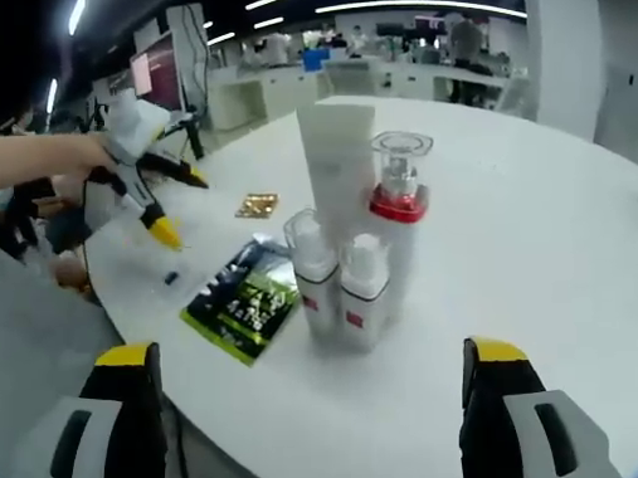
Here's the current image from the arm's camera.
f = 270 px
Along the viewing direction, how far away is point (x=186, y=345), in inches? 9.6 inches, roughly.
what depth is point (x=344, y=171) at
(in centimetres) Looks like 18.4 centimetres.
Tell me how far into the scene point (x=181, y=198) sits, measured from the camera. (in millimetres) The depth is 510 millimetres.
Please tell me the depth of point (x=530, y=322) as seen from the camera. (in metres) Maybe 0.205 metres.
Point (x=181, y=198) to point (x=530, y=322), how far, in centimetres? Around 62.2 centimetres.
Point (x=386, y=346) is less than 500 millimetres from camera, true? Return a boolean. True
